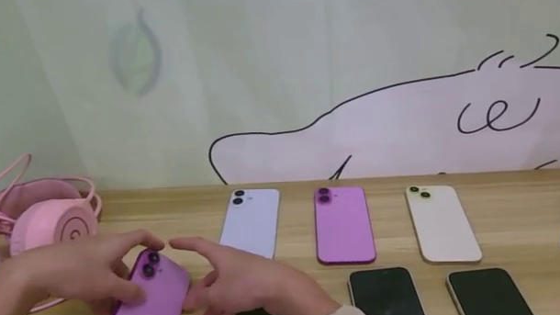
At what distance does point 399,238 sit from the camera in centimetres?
56.1

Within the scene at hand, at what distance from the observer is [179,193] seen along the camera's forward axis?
0.667 metres

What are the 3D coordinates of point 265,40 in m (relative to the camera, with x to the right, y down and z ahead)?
(-0.018, -0.159, 0.539)

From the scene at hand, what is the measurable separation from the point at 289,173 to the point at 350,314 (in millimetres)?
320

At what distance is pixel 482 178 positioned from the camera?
0.654 m

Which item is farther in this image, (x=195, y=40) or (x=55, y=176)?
(x=55, y=176)

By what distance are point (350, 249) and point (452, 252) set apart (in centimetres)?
12.0

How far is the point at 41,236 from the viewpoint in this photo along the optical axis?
1.600 ft

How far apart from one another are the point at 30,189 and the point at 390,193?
1.623ft

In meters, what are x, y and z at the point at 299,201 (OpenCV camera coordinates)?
(0.027, 0.067, 0.628)

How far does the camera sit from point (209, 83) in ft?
1.883

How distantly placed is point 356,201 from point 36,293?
38.9 centimetres

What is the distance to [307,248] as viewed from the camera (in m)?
0.559

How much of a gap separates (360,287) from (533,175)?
0.350 m

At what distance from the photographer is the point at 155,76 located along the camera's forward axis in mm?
568

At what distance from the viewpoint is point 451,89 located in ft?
1.943

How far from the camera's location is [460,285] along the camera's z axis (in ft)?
1.619

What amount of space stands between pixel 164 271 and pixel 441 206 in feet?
1.189

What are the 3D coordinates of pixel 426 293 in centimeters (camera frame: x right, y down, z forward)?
(15.8, 16.2, 48.7)
